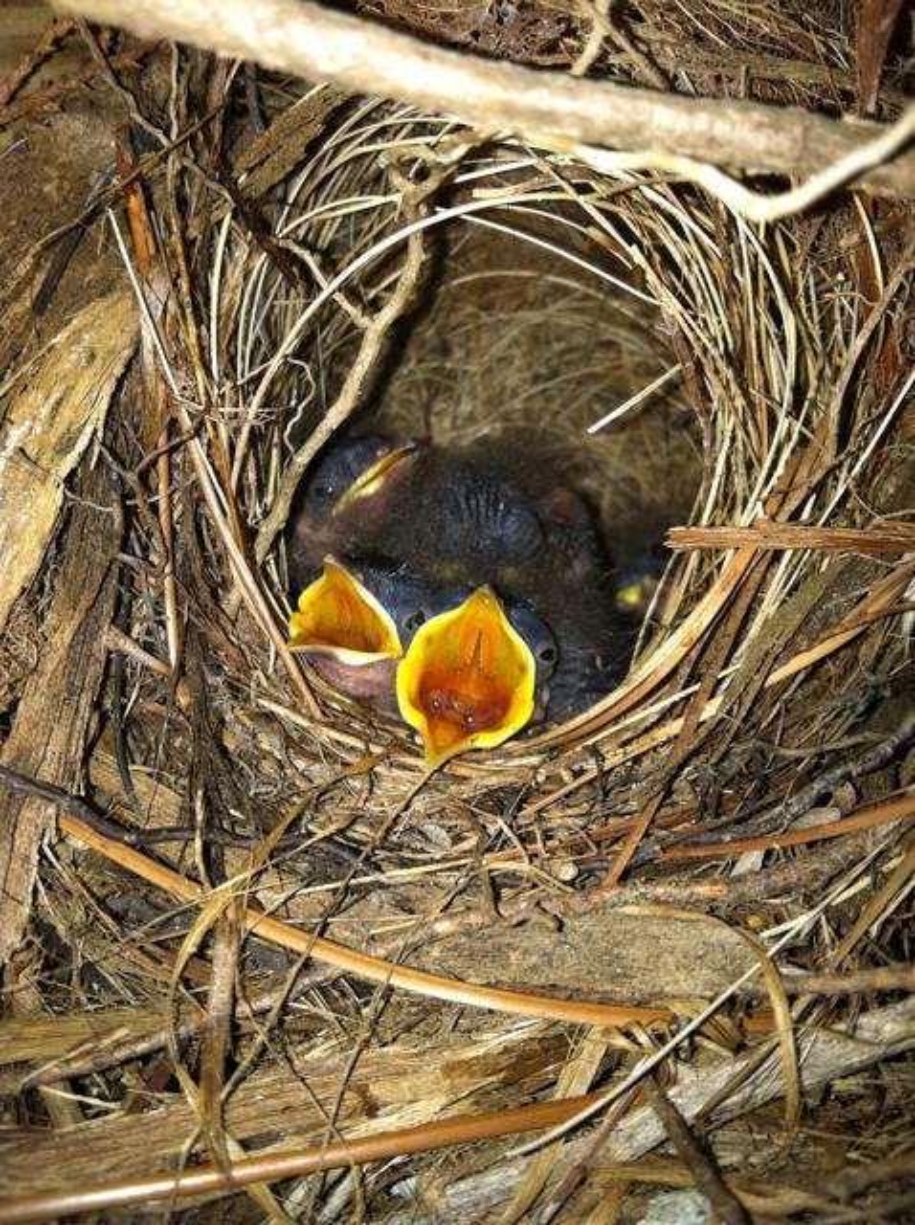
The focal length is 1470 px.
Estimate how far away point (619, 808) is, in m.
0.14
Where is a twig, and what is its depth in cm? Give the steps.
Location: (347, 393)
Edges: (255, 554), (424, 240)
Size in the image = sqrt((424 - 255)**2 + (554 - 240)**2) = 357 px
Actual size ~ 3.3 cm
Depth = focal length * actual size / size in the image = 1470 * 3.3 / 357 = 13.6 cm
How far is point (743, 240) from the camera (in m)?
0.14
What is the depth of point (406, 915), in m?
0.14
